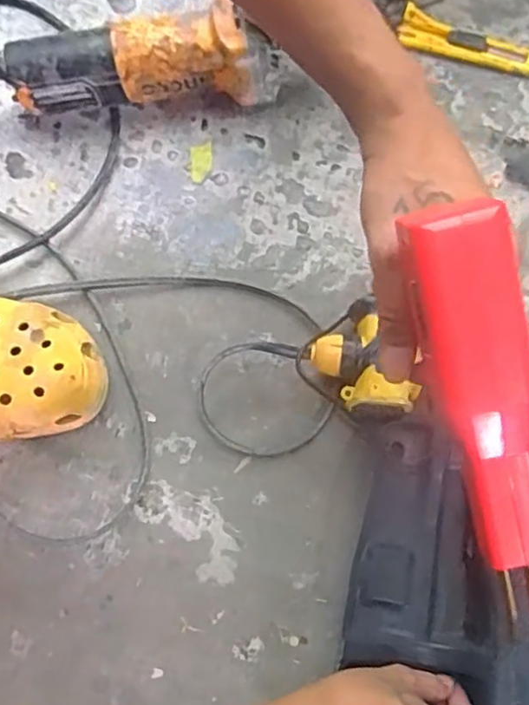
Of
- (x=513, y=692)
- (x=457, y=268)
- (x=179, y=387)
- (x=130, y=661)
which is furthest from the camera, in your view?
(x=179, y=387)

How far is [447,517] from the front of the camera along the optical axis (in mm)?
468

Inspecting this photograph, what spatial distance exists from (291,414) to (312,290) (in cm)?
10.7

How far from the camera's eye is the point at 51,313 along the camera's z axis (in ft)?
1.751

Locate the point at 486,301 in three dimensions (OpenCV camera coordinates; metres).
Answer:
(0.092, -0.021, 0.269)

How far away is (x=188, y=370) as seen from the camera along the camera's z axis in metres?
0.540

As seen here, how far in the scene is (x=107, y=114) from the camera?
61.3 centimetres

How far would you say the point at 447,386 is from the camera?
281 mm

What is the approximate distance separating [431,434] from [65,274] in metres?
0.328

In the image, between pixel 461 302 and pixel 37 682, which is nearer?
pixel 461 302

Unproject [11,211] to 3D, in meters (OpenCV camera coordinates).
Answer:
(-0.211, -0.116, 0.593)

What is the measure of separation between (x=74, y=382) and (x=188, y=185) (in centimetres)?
20.2

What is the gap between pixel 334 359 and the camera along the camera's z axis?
49.3 cm

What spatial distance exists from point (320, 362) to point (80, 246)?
0.230 meters

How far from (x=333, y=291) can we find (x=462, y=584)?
0.253 metres

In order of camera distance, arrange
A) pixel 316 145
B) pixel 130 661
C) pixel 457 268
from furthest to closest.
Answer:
pixel 316 145, pixel 130 661, pixel 457 268

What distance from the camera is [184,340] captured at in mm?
548

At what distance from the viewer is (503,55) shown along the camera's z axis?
601 millimetres

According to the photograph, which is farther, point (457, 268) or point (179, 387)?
point (179, 387)

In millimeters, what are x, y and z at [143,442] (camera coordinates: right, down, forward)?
(-94, 73, 521)

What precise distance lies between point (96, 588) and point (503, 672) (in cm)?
30.0

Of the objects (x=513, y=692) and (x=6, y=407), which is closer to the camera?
(x=513, y=692)

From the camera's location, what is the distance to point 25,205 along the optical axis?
593mm
